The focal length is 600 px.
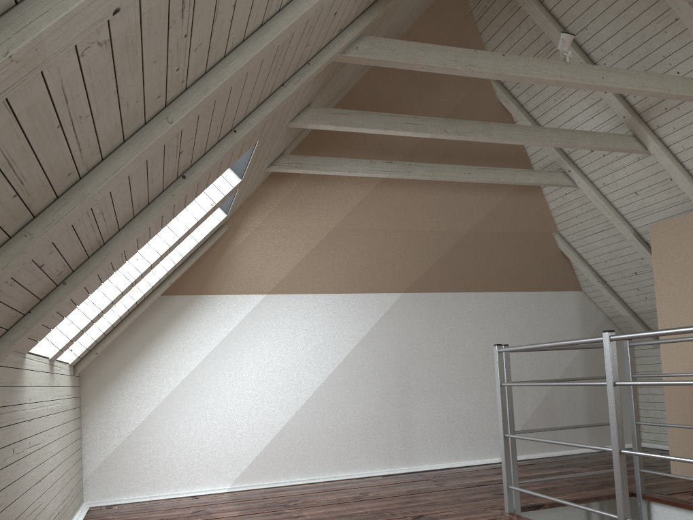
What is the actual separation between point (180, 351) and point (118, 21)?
3147 millimetres

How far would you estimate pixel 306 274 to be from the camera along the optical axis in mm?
4115

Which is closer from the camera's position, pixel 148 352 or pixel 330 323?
pixel 148 352

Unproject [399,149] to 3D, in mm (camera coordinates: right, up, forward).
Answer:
(339, 690, 3923)

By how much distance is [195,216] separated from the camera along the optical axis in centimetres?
293

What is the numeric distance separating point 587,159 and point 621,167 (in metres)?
0.22

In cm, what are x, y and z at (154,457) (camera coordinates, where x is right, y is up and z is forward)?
(-121, -124, 366)

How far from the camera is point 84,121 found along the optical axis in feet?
3.60

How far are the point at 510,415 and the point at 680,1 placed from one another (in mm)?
2023

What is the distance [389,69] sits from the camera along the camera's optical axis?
3692 mm

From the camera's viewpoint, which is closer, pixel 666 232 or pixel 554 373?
pixel 666 232

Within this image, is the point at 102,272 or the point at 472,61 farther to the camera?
the point at 472,61

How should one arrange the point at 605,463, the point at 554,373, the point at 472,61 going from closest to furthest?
the point at 472,61 < the point at 605,463 < the point at 554,373

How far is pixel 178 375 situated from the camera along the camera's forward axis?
381 centimetres

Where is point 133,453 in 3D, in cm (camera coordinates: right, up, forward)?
(-133, -121, 363)

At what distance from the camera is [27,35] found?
2.36ft

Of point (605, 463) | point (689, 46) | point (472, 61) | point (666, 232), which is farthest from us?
point (605, 463)

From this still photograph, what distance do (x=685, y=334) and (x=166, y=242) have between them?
117 inches

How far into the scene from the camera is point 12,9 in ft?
2.36

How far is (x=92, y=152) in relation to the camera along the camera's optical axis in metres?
1.23

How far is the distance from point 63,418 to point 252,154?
161cm

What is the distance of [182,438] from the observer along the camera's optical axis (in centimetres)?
374

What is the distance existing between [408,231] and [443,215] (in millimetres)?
270
